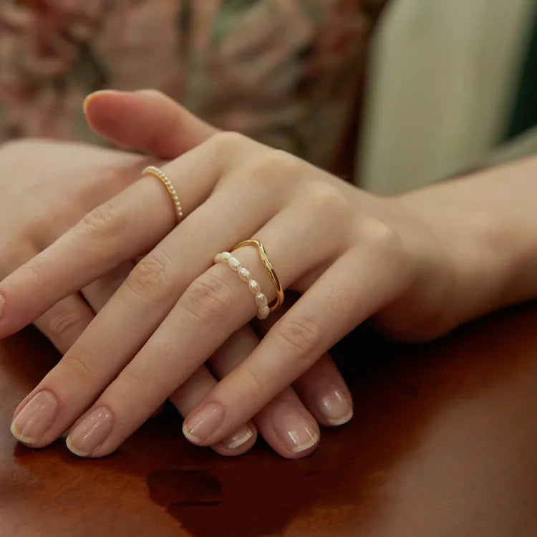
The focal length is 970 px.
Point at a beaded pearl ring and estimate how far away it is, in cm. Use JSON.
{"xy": [247, 280], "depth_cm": 24.0}
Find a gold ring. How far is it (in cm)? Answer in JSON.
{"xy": [268, 269], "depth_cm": 24.3}
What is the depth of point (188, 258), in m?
0.24
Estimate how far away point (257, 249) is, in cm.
24.6
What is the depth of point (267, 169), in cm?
25.9
